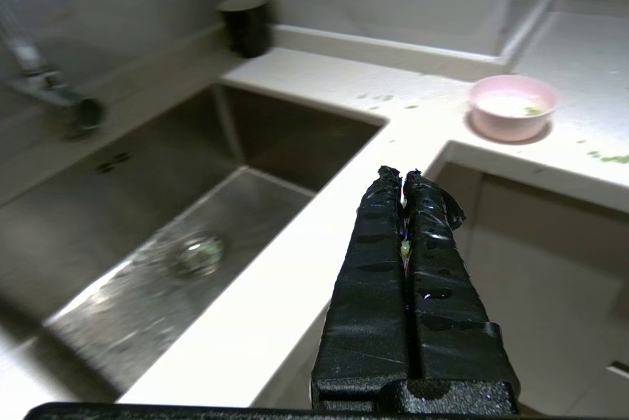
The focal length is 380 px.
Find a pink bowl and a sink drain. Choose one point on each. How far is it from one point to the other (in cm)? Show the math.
Pink bowl: at (513, 98), depth ≈ 58.1 cm
Sink drain: at (198, 256), depth ≈ 70.9 cm
Gap across the image ≈ 59.1 cm
Depth gap = 70.9 − 58.1 = 12.8 cm
Straight-line distance = √(gap across the image² + depth gap²) = √(59.1² + 12.8²) = 60.5 cm
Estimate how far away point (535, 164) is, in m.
0.51
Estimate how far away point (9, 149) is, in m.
0.59
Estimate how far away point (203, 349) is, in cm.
33.9
